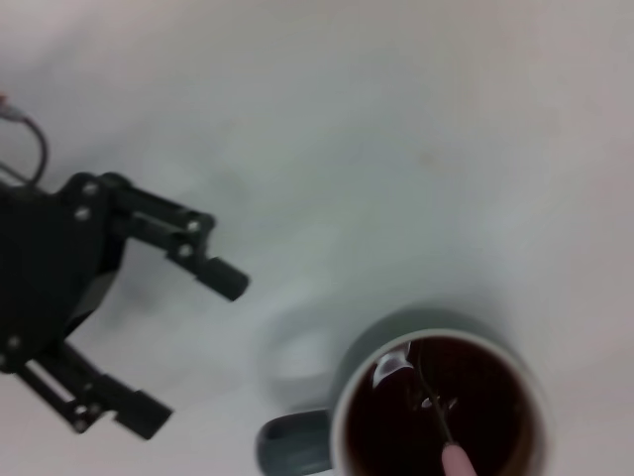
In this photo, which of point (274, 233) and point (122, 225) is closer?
point (122, 225)

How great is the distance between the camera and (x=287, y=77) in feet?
1.06

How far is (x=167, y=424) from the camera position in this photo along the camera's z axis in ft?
1.02

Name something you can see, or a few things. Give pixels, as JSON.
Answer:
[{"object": "cup", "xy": [436, 407]}]

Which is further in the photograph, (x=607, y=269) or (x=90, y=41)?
(x=90, y=41)

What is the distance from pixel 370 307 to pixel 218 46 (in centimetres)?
16.3

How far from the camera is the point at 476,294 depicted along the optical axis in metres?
0.30

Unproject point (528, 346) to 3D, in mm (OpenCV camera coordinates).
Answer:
(101, 53, 297)

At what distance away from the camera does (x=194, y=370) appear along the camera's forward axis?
313 mm

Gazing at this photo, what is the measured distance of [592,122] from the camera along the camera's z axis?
11.95 inches

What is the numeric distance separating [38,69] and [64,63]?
0.052 feet

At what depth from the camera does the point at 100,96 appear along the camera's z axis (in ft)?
1.09

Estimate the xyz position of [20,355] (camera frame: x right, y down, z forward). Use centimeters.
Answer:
(-12.1, 4.6, 24.3)

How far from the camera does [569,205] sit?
11.87 inches

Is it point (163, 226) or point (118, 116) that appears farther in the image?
point (118, 116)

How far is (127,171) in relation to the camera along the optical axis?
1.073ft

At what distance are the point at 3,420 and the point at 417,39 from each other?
0.30 m

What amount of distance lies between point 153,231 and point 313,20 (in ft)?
0.51
